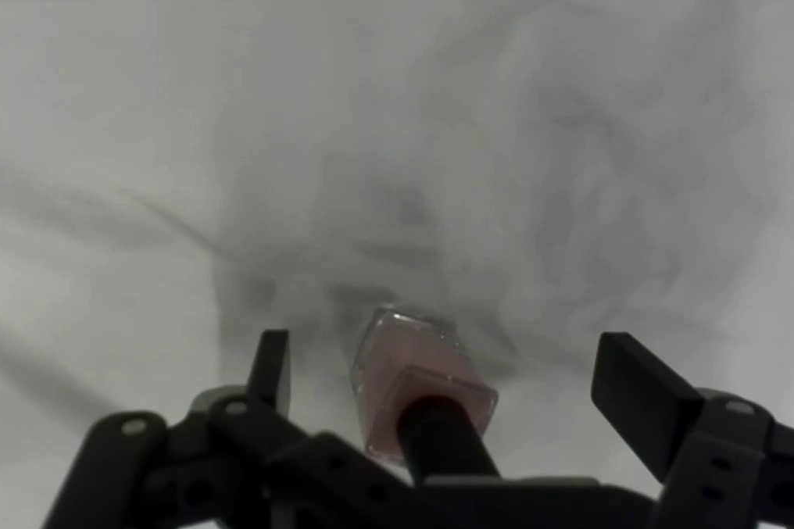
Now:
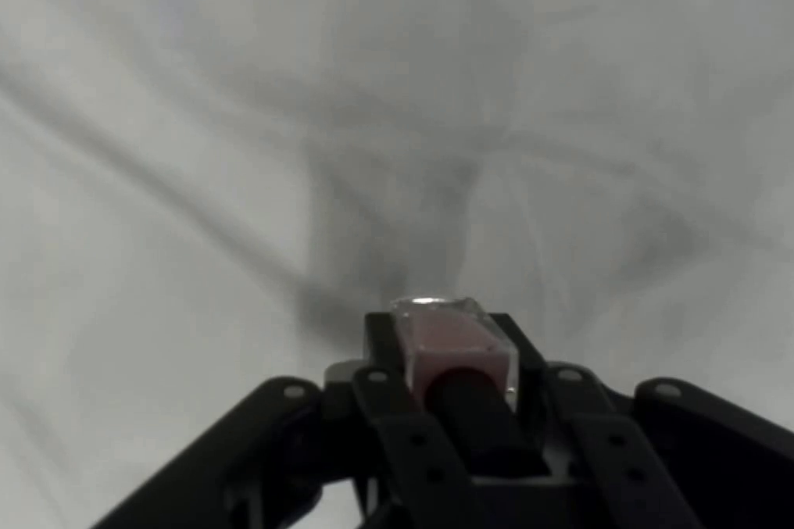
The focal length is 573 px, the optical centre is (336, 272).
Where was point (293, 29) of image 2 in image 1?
[66, 144]
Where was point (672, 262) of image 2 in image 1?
hidden
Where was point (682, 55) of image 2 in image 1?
[477, 181]
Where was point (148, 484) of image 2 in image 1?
on the gripper
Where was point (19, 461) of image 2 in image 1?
out of view
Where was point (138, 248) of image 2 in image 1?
out of view
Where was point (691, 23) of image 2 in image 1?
[483, 151]
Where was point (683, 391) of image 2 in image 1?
on the gripper
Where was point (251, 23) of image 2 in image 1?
[18, 137]
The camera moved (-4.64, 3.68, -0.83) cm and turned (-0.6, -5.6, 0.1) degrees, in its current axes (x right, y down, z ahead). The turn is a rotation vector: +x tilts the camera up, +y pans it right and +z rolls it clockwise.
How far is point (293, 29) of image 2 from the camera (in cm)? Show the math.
Same point in image 1: (66, 144)
Lens distortion: small
Corrected for the turn = (66, 144) rotated by (0.6, 5.6, -0.1) degrees = (131, 143)
Shift in x = 131 - 293 = -162 px
Pixels from centre = 131 - 336 = -205 px
Depth = (focal length × move right - pixels from centre × move ahead) / shift = (573 × (-4.64) - (-205) × (-0.83)) / (-162) = (-2658.72 - 170.15) / (-162) = -2828.87 / (-162) = 17.5 cm
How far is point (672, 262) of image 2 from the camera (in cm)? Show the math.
Same point in image 1: hidden, so can't triangulate
Depth ≈ 19.2 cm
